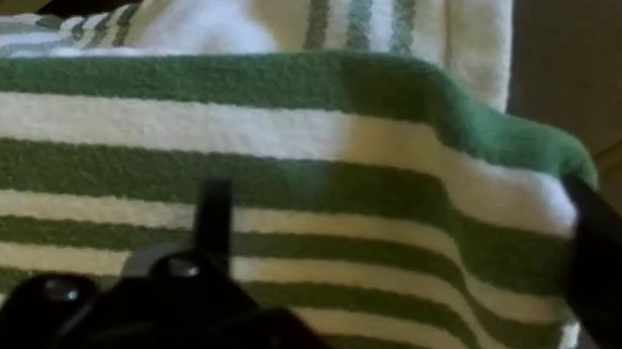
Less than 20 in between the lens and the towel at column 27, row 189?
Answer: yes
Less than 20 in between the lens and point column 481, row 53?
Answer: yes
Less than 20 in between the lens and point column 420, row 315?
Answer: yes
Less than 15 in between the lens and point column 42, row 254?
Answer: yes
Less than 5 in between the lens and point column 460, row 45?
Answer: no
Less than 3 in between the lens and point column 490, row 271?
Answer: no
